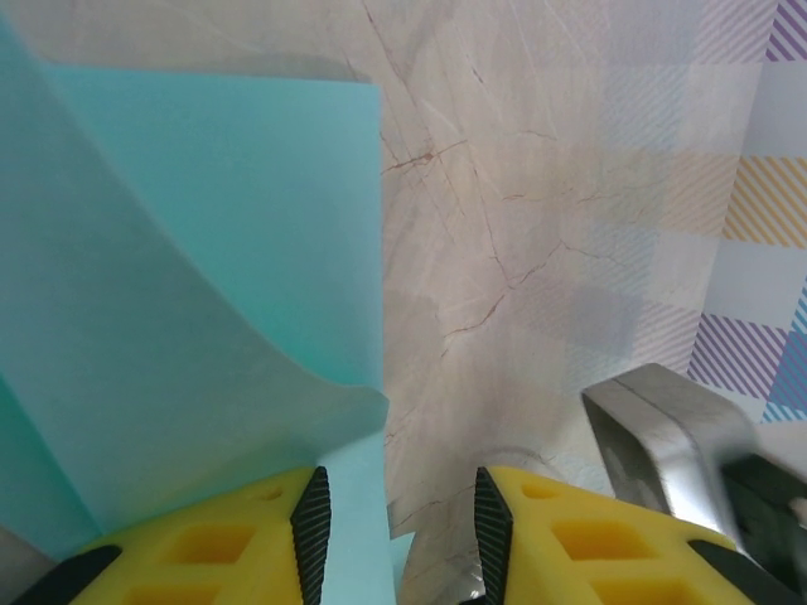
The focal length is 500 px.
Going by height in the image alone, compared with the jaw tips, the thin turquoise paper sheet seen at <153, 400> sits higher.
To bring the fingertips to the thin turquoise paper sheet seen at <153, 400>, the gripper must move 3 centimetres to the left, 3 centimetres up and 1 centimetre back.
